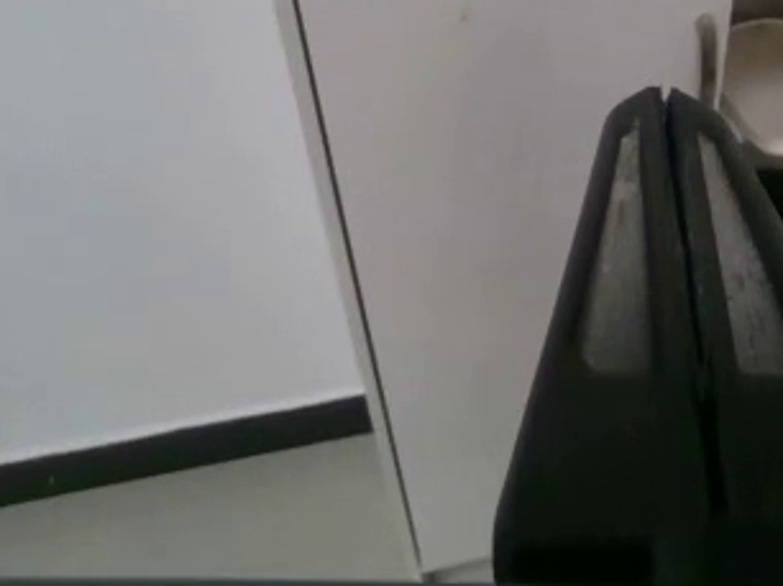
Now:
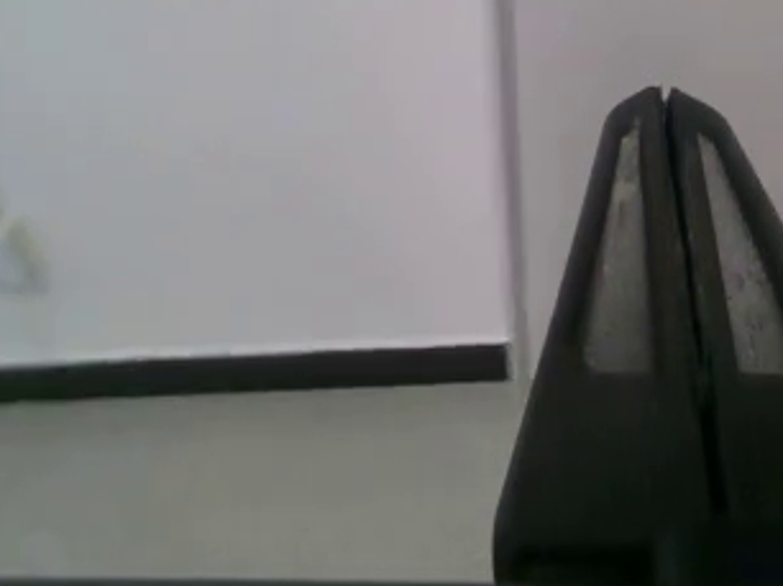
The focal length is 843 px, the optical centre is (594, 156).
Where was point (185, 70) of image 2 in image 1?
out of view
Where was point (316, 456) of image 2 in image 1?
[176, 548]
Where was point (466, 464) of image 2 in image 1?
[347, 529]
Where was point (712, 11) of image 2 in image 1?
[538, 43]
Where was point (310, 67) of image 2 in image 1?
[112, 128]
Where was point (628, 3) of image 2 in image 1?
[443, 43]
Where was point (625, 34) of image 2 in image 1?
[445, 76]
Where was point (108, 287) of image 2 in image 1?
out of view
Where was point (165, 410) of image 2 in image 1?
out of view
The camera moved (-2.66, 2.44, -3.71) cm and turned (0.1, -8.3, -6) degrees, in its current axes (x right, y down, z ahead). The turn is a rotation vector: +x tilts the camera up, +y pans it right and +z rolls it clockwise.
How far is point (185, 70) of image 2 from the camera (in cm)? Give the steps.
Match in image 1: out of view, so can't triangulate
Depth by eye: about 75.9 cm
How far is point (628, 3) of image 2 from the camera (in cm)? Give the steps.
Match in image 1: (443, 43)
Lens distortion: small
With the camera's turn undone = (443, 43) rotated by (-0.1, 8.3, 6) degrees = (579, 37)
Shift in x = 579 - 628 = -49 px
Pixels from centre = 579 - 594 = -15 px
Depth = (focal length * move right - pixels from centre * move ahead) / shift = (843 * (-2.66) - (-15) * (-3.71)) / (-49) = (-2242.38 - 55.65) / (-49) = -2298.03 / (-49) = 46.9 cm
